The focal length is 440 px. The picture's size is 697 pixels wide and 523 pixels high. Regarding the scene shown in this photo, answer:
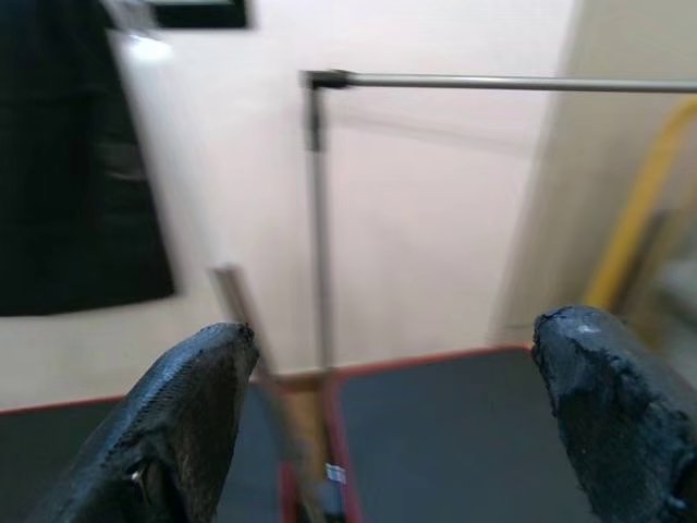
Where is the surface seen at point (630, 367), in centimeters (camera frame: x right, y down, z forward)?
(4.5, 1.8, 7.1)

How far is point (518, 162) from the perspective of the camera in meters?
0.85

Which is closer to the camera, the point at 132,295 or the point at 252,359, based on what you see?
the point at 252,359

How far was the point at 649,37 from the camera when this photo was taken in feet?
2.77

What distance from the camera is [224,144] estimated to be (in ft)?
2.46

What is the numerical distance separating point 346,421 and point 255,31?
1.864ft

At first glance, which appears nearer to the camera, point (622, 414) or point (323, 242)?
point (622, 414)

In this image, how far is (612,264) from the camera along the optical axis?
39.96 inches

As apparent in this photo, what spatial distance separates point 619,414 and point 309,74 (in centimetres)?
64.2

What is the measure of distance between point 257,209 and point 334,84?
28.6 cm

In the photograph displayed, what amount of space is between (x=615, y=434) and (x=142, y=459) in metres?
0.07

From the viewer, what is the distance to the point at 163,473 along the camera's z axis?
0.07 metres

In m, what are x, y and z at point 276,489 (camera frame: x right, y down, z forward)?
(-0.075, 0.239, 0.456)

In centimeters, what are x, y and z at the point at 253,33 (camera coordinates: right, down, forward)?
(-14.5, -33.9, 66.7)

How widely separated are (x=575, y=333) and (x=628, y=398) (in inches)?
0.59

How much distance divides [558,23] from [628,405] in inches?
33.63

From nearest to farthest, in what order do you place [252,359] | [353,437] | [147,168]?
[252,359] < [353,437] < [147,168]

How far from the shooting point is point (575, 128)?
0.86 metres

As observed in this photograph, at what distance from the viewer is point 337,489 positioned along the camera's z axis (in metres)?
0.42

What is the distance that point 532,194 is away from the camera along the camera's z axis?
89.5 centimetres

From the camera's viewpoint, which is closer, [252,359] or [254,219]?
[252,359]

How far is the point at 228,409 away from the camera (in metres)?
0.09

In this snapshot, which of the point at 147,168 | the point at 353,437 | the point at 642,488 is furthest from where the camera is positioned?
the point at 147,168
